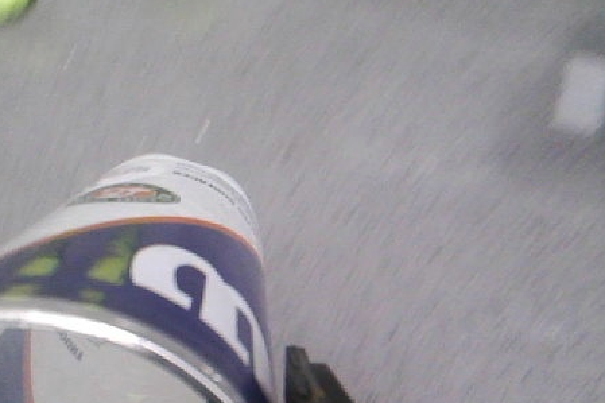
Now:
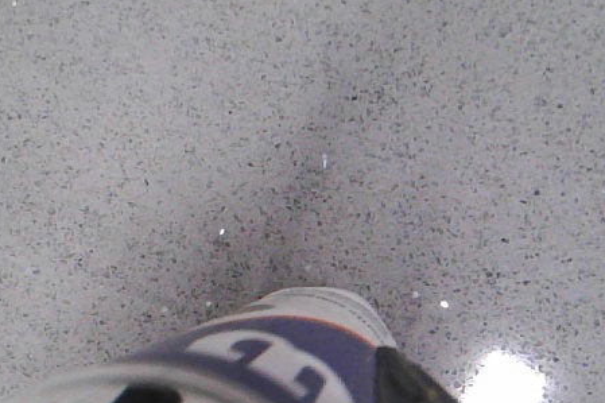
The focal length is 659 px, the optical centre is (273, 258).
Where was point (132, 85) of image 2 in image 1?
hidden
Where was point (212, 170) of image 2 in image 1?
hidden
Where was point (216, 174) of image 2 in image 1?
hidden
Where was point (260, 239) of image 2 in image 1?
hidden
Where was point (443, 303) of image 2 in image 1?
out of view
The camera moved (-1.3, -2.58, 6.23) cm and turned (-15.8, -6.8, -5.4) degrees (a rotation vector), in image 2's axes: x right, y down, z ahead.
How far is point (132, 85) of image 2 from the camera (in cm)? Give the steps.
In image 1: hidden, so can't triangulate
Depth: about 34.2 cm
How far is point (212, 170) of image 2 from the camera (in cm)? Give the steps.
In image 1: hidden, so can't triangulate
Depth: about 32.8 cm
